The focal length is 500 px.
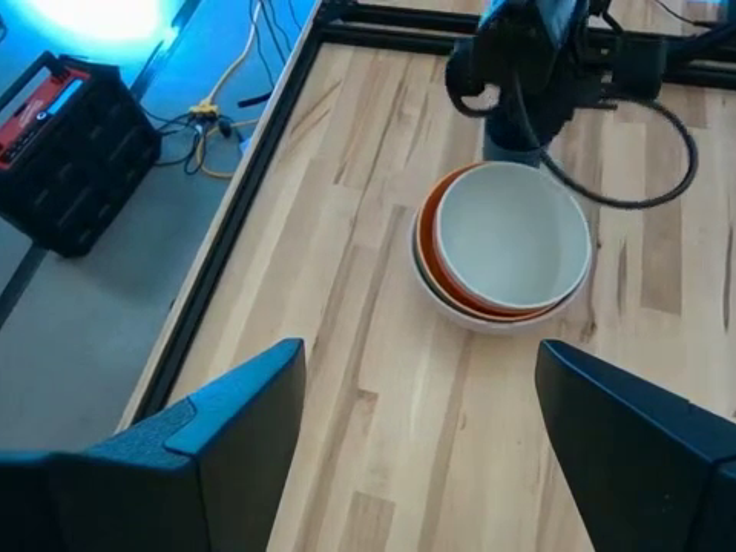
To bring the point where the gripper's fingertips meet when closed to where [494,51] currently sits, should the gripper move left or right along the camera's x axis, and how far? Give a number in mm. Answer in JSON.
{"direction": "right", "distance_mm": 84}

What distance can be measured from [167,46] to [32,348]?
1382 millimetres

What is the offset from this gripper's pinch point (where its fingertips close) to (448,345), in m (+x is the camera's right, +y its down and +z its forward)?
(0.080, 0.059, 0.454)

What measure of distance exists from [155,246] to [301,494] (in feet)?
4.551

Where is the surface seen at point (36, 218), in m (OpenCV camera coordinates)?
(-0.980, -0.170, 1.462)

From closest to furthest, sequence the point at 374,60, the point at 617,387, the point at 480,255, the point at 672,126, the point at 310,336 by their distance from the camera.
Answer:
the point at 617,387
the point at 480,255
the point at 310,336
the point at 672,126
the point at 374,60

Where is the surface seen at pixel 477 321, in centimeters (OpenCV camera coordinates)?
(10.5, 4.3, 47.7)

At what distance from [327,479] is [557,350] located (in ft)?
1.510

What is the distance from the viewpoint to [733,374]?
1.716 ft

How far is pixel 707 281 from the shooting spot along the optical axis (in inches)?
22.65

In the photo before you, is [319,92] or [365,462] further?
[319,92]

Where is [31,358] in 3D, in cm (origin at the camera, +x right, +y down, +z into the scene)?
(-105.1, 25.6, 154.0)

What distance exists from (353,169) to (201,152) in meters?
1.336

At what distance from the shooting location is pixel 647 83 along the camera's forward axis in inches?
16.43

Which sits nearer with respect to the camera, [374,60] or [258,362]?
[258,362]

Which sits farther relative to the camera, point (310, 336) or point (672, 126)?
point (672, 126)

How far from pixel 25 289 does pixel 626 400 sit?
1980 millimetres

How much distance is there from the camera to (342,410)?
1.767 feet

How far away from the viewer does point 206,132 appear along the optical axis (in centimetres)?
188.3

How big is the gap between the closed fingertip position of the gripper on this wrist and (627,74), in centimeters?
42.1

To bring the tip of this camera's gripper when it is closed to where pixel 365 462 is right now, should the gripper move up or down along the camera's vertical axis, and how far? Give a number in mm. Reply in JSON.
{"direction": "down", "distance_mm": 173}

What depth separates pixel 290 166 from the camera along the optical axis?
703mm

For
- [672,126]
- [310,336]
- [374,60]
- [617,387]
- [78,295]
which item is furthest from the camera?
[78,295]

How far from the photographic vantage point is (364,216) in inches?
25.76

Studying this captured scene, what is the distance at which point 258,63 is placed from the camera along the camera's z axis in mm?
2038

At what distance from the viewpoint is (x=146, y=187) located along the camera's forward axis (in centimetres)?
180.5

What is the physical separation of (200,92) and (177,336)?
169.8 cm
